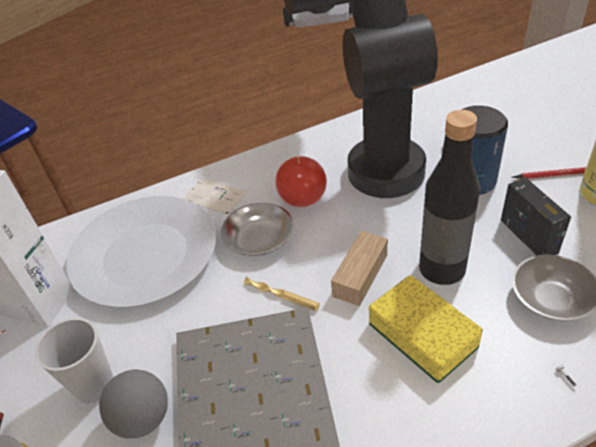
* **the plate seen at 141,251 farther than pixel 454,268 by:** 10.8cm.
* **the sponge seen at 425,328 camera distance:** 64.5cm.
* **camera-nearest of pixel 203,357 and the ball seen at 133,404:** The ball seen at 133,404.
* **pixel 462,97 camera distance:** 101.6cm.
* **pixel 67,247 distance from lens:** 84.3cm.
